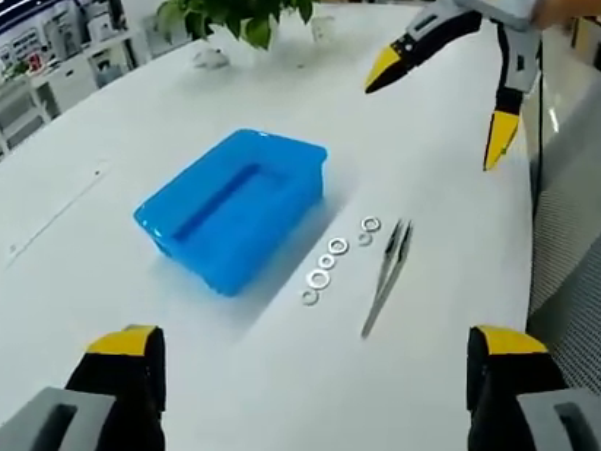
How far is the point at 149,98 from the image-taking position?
0.64 meters

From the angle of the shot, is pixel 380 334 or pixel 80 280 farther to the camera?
pixel 80 280

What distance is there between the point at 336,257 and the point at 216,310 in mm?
115

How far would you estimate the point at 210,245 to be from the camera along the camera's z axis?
297 mm

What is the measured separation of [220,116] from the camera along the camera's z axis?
505 millimetres

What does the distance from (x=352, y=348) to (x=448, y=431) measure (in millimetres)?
98

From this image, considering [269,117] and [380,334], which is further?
[269,117]

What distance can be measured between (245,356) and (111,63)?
406.1 cm

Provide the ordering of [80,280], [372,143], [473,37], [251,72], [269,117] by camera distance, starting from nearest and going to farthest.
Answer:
[80,280] → [372,143] → [269,117] → [251,72] → [473,37]

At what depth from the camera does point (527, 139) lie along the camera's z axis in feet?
1.19

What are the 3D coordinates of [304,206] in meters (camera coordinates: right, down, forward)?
(0.004, -0.019, 0.305)

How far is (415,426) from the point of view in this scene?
16.6cm

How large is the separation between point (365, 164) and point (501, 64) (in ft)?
1.96

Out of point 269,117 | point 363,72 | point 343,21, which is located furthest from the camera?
point 343,21

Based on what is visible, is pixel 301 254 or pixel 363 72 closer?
pixel 301 254

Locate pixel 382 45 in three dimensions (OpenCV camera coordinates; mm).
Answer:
(224, -486, 715)

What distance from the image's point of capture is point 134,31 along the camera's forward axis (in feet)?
7.72

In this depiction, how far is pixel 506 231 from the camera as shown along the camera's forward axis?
0.26 meters

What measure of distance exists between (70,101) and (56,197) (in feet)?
7.25

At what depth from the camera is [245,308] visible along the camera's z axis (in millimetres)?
249

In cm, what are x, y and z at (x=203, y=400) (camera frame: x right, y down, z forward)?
(-7.2, 13.2, 19.5)

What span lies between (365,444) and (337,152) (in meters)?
0.33

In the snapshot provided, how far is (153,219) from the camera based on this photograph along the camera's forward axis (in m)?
0.28
